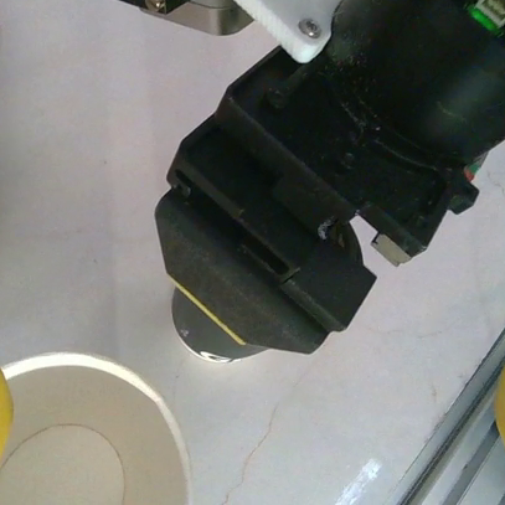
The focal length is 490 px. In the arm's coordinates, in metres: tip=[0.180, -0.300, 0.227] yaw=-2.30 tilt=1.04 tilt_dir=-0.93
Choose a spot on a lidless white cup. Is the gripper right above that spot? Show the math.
Lidless white cup: at (82, 429)
Going straight down, the gripper lands at: (169, 442)
Offset right in the image ≈ -0.028 m
Offset up in the image ≈ 0.015 m
Image right, in the arm's axes = (cos(yaw), sin(yaw)) = (cos(-2.30), sin(-2.30)) = (-0.666, -0.746)
Image up, in the arm's axes = (-sin(yaw), cos(yaw)) = (0.746, -0.666)
Move = offset right × image right + offset up × image up = -0.028 × (-0.666, -0.746) + 0.015 × (0.746, -0.666) = (0.030, 0.011) m
Target = tip + move = (0.180, -0.300) + (0.030, 0.011) = (0.210, -0.289) m
Length of the move = √(0.030² + 0.011²) = 0.032 m
Lined up (within 0.02 m)? 0.032 ≥ 0.02, so no
